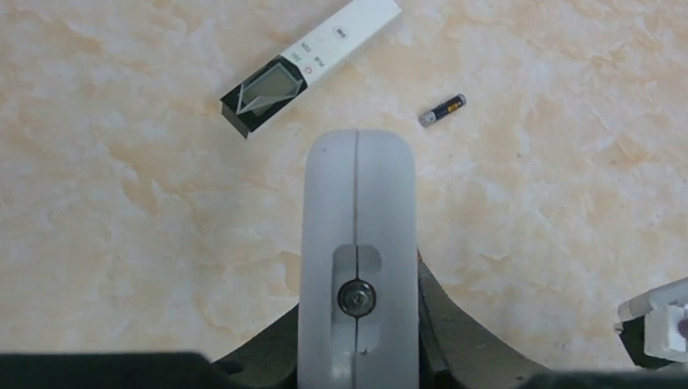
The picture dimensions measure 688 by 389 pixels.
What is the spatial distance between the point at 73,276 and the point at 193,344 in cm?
7.8

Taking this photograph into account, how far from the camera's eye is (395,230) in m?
0.071

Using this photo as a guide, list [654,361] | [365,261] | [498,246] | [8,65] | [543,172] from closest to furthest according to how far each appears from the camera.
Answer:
[365,261]
[654,361]
[8,65]
[498,246]
[543,172]

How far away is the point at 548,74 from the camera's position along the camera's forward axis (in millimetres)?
425

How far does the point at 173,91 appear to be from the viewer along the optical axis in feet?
1.085

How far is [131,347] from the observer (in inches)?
11.40

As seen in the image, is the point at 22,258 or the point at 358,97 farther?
the point at 358,97

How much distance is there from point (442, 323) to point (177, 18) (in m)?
0.312

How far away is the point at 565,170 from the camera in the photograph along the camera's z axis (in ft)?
1.335

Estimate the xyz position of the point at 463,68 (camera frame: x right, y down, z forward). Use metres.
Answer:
(0.099, -0.103, 0.401)

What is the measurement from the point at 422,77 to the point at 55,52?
251 mm

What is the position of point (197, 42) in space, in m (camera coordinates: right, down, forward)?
(-0.099, -0.103, 0.343)

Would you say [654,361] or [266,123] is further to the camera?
[266,123]

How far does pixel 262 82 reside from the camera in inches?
12.61

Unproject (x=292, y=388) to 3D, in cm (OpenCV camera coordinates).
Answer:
(-0.7, 2.5, 6.3)

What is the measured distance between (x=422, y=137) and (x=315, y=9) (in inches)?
4.91

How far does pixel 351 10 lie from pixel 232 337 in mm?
236

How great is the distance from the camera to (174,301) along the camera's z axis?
11.87 inches

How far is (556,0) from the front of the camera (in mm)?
449

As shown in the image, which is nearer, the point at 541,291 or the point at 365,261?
the point at 365,261

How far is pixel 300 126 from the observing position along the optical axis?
35.0cm

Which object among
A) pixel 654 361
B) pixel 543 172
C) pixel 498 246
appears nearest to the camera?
pixel 654 361

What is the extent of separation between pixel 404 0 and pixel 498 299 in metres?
0.249
